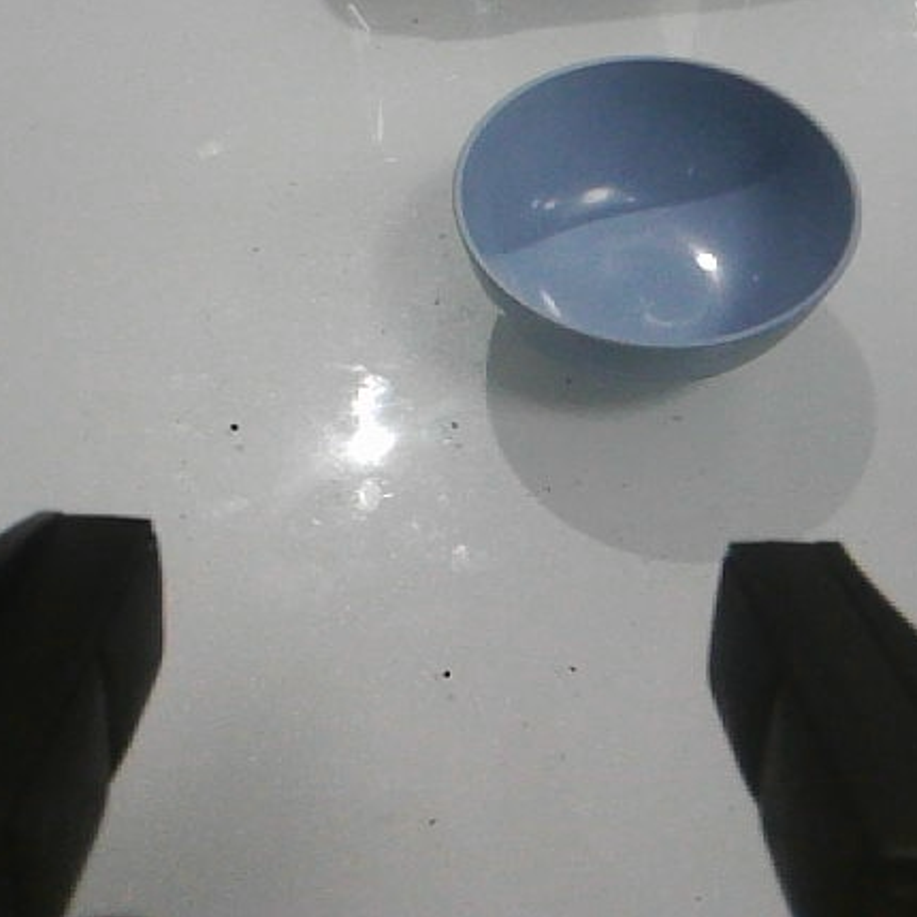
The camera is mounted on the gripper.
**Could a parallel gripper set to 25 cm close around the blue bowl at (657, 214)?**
Yes

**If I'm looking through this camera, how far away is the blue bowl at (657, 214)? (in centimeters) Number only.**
41.3

